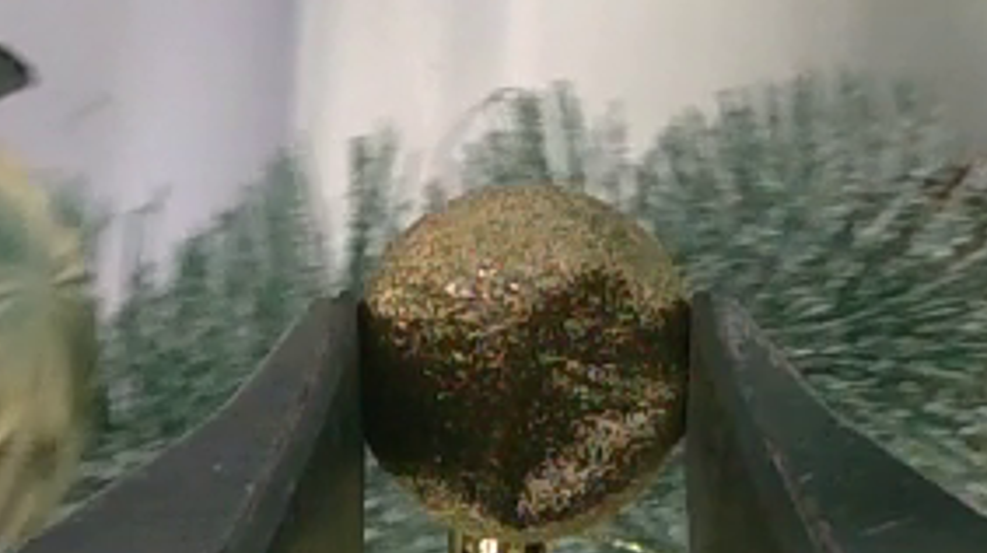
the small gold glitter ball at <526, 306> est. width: 35 millimetres
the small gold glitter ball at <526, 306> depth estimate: 135 millimetres
